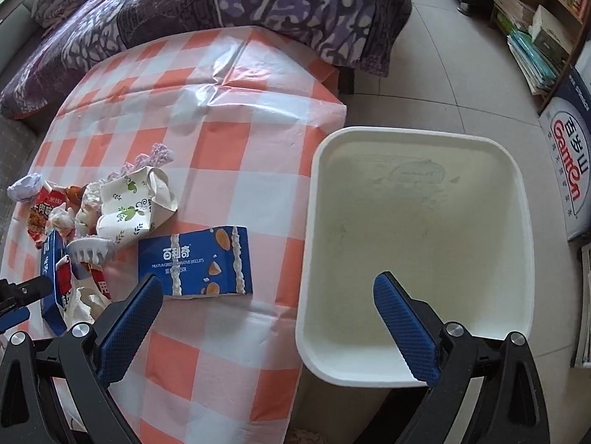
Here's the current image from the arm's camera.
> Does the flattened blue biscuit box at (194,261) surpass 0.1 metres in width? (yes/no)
No
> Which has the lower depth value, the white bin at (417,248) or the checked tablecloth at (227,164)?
The checked tablecloth
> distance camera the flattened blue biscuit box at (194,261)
19.4 centimetres
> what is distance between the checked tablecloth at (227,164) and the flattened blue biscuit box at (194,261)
9.5 centimetres
